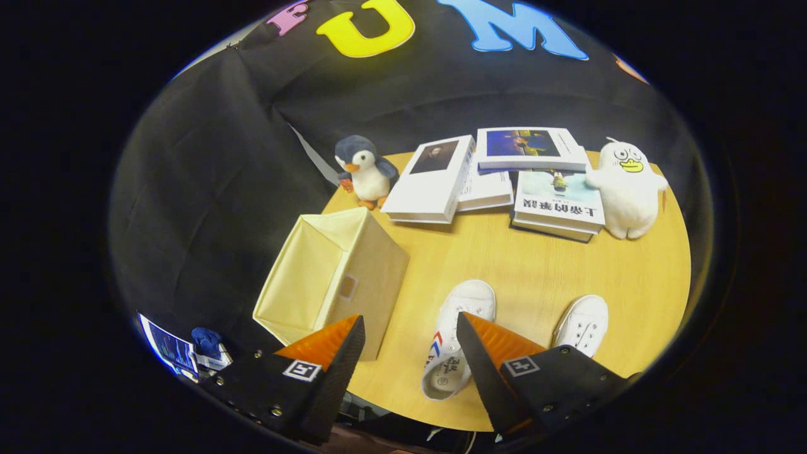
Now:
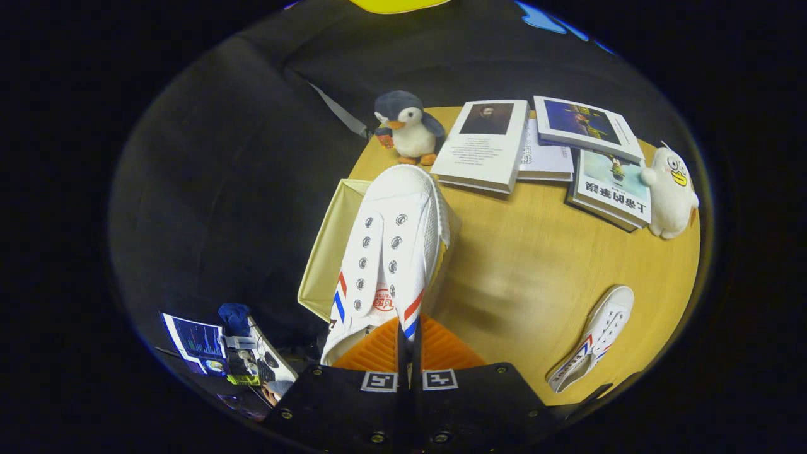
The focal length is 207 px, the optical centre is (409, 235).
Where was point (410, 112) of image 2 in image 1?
[362, 155]
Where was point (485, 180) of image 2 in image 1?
[425, 212]
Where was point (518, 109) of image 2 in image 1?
[462, 144]
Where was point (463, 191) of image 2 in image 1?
[410, 228]
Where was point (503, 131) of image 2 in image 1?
[446, 166]
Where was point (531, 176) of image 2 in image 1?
[472, 206]
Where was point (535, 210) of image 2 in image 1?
[480, 239]
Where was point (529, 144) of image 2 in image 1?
[470, 175]
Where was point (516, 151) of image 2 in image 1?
[454, 181]
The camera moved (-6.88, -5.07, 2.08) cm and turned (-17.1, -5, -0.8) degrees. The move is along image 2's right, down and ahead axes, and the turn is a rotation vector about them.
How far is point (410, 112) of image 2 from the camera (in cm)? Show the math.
In image 1: (362, 155)
Lens distortion: too large to triangulate
Depth by eye ≈ 33.8 cm
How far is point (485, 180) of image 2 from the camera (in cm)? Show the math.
In image 1: (425, 212)
Lens distortion: too large to triangulate
Depth by eye ≈ 32.5 cm
